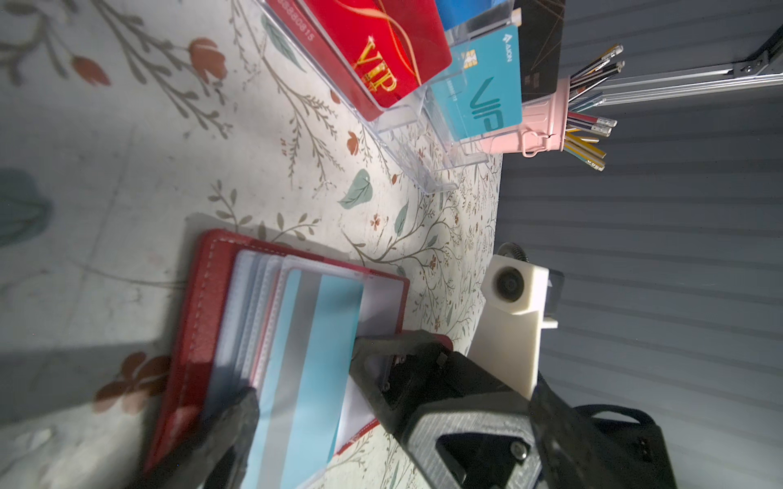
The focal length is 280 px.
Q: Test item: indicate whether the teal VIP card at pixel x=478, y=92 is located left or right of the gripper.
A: Right
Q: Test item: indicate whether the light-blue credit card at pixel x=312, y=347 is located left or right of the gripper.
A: Left
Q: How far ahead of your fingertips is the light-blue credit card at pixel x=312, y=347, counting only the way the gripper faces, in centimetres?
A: 2.9 cm
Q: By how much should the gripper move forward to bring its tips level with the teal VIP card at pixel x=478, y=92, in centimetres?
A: 15.0 cm
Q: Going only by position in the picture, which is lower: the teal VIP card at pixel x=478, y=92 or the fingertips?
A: The fingertips
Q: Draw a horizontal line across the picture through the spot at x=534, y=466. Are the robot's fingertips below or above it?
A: Above
